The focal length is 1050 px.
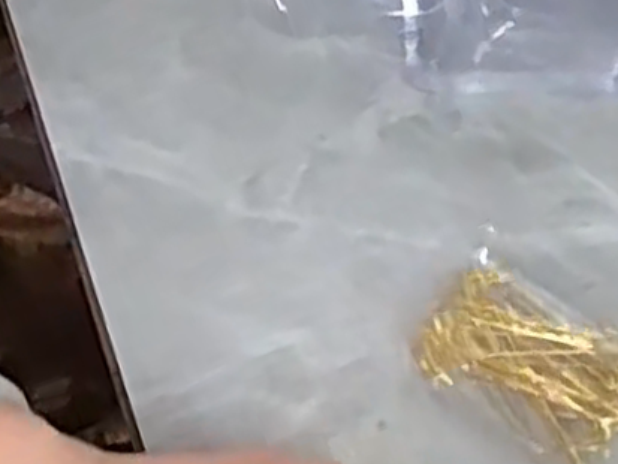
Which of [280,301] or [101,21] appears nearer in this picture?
[280,301]

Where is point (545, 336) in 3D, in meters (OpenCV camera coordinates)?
(0.076, 0.034, 0.343)

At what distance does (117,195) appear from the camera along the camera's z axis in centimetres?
36.5

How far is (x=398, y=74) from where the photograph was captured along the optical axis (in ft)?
1.293

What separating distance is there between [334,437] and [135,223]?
3.92 inches

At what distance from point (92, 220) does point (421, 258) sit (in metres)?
0.114

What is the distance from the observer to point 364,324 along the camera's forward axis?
0.350 meters

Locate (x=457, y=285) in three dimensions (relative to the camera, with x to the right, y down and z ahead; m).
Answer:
(0.050, 0.018, 0.355)

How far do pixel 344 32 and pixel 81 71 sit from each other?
3.94 inches

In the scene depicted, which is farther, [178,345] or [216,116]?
[216,116]

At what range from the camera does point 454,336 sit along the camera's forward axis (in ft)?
1.134

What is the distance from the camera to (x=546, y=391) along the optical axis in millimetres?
336

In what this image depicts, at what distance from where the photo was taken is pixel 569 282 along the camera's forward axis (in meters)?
0.363

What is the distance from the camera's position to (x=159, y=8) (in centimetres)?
40.0

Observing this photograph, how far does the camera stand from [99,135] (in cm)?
37.5

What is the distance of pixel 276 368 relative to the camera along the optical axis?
0.345m

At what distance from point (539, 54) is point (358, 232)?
10.1 cm

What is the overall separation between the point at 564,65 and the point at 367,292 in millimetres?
118

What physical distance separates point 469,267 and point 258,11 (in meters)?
0.129

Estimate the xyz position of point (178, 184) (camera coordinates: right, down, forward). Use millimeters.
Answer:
(-46, -17, 368)

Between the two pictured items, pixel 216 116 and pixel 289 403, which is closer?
pixel 289 403
